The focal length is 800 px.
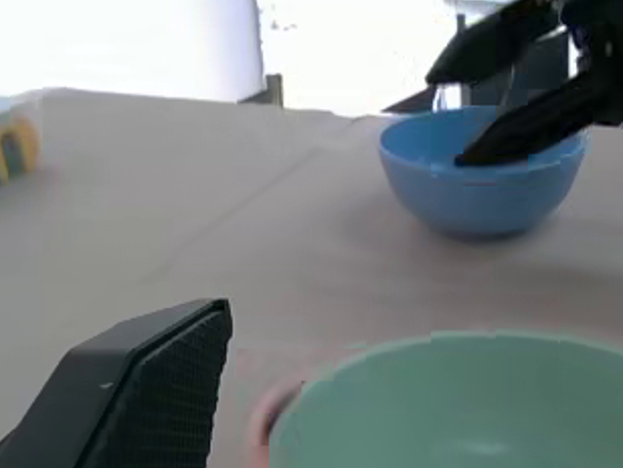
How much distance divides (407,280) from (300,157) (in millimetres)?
251

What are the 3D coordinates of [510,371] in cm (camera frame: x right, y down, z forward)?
(6.8, 4.7, 26.6)

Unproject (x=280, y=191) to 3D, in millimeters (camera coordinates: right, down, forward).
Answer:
(-22, -31, 604)

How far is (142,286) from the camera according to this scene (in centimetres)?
48.6

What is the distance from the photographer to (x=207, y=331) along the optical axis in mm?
97

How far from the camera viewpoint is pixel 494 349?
26.7 cm

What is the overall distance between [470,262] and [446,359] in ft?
0.67

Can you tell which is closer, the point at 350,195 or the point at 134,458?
the point at 134,458

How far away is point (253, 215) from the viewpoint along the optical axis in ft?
1.86

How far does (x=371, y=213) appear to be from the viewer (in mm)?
548

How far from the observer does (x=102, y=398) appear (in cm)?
7.4

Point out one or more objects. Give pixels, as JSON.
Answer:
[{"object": "blue bowl", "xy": [484, 175]}]

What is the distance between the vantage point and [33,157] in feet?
2.32

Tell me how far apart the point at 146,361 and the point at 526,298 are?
1.189 ft

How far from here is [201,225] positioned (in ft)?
1.84

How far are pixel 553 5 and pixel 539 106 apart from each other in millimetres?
48
